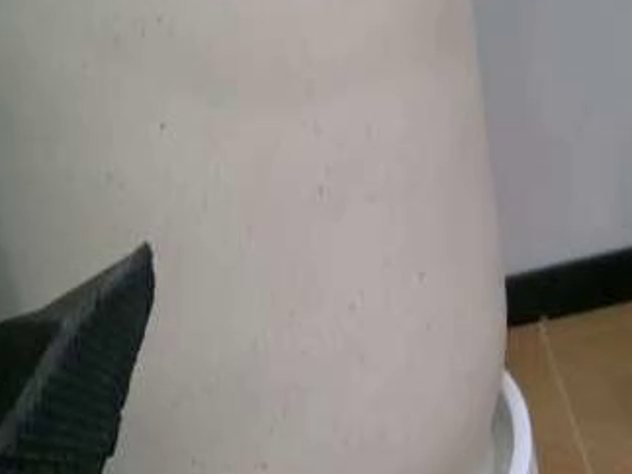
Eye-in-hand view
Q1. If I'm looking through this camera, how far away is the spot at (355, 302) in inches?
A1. 15.6 inches.

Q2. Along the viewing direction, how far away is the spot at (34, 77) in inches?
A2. 14.5 inches.

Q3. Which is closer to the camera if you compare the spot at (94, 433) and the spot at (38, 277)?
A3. The spot at (94, 433).

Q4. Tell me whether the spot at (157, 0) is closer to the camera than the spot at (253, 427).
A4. Yes.

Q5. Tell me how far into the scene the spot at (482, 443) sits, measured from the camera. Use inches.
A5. 19.2 inches.

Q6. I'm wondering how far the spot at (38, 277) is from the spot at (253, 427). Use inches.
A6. 6.3 inches.

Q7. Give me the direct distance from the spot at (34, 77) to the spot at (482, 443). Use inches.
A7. 14.4 inches.

